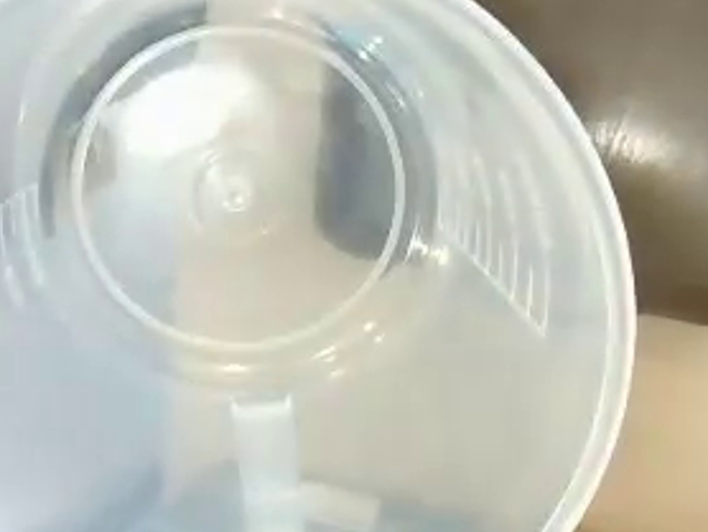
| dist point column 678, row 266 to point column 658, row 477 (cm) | 14 |
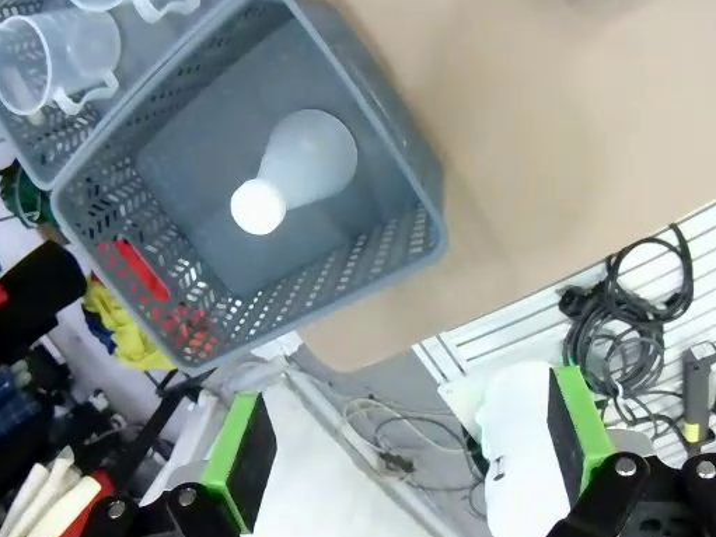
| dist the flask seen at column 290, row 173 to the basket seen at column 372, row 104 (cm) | 9 |
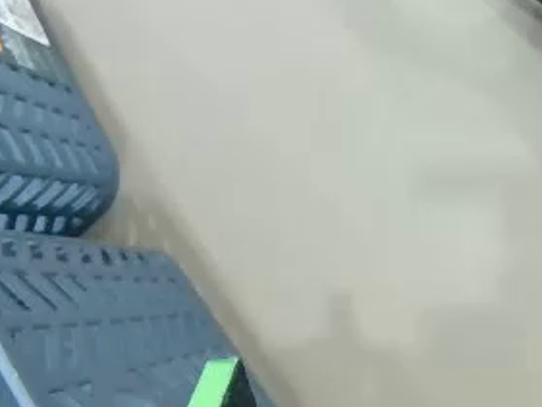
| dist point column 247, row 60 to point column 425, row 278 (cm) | 11 |
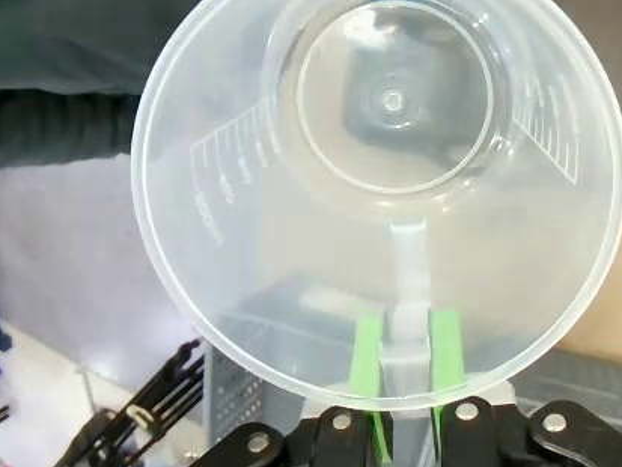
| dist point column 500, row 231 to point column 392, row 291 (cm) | 4 |
